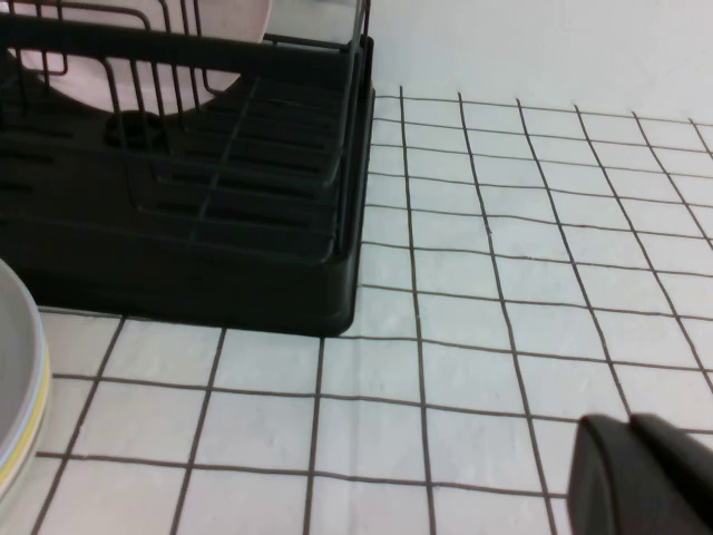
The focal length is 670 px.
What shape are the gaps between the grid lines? They are four-sided, like square tiles seen at an angle.
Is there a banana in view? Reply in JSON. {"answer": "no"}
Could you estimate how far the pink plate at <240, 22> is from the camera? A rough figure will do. About 0.48 m.
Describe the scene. A black dish rack holding a pale pinkish plate stands on a white surface with a grid of dark lines. Part of a stack of round dishes shows at the left edge. A dark, blurry part of the gripper is in the lower right corner.
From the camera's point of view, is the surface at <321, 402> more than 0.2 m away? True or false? True.
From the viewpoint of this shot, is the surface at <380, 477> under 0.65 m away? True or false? True.
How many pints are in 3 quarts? 6 pints
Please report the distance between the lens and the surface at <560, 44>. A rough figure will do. About 0.58 m from the camera.
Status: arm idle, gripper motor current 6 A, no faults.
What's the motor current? The gripper motor current is 6 A.
